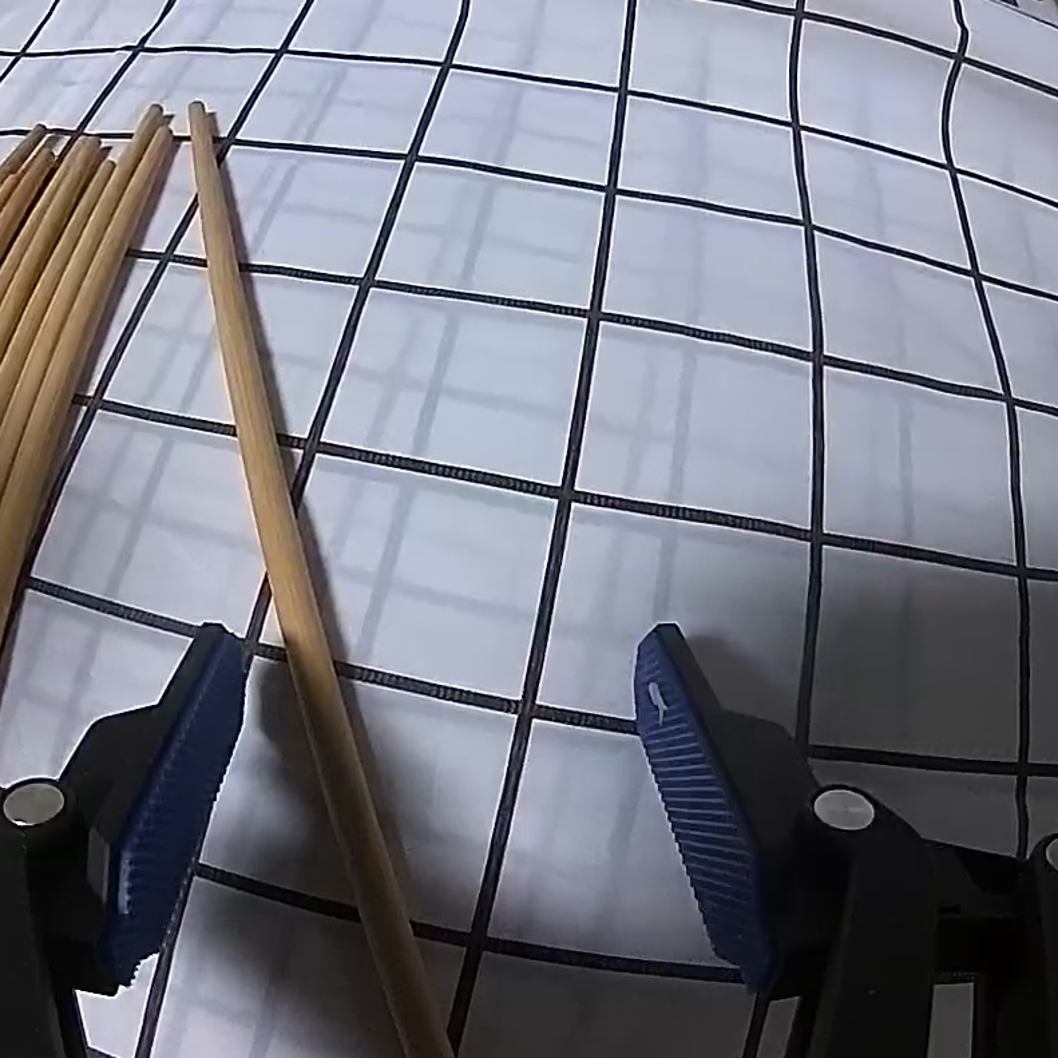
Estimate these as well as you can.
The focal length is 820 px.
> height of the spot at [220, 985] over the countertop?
Around 0.0 cm
